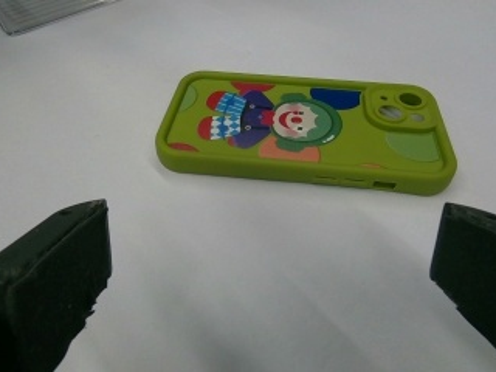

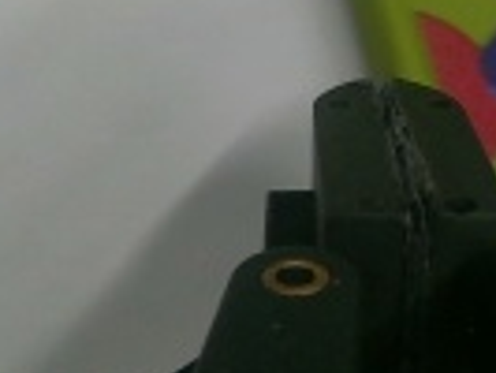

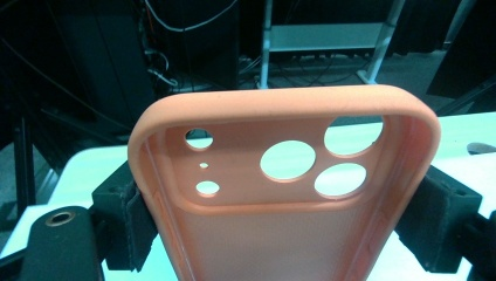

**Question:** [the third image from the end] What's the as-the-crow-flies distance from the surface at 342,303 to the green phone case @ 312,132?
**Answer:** 0.088 m

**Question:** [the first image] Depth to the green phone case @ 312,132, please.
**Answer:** 0.181 m

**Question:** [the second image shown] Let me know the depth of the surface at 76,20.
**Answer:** 0.125 m

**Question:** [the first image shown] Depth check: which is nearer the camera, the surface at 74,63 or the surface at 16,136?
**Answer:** The surface at 16,136

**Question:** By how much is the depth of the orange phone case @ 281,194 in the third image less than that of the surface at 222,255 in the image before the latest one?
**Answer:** 0.029 m

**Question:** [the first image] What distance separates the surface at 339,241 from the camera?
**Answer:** 0.152 m

